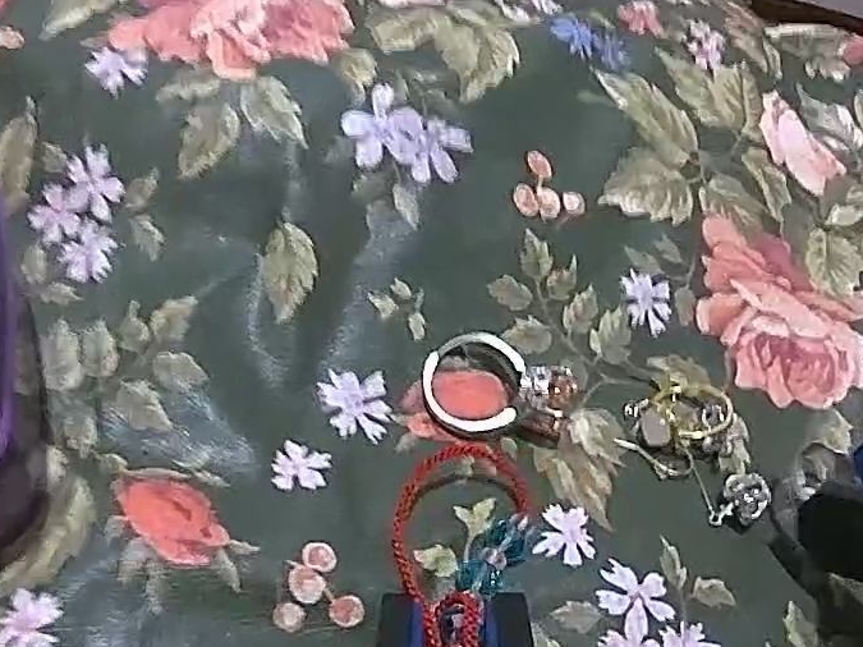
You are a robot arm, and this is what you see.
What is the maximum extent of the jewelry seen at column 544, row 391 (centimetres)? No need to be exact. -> 3 centimetres
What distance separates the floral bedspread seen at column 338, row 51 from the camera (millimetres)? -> 169 millimetres
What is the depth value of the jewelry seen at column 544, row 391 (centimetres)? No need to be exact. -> 16 centimetres
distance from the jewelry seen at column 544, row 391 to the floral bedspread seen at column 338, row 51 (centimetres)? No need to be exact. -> 9 centimetres
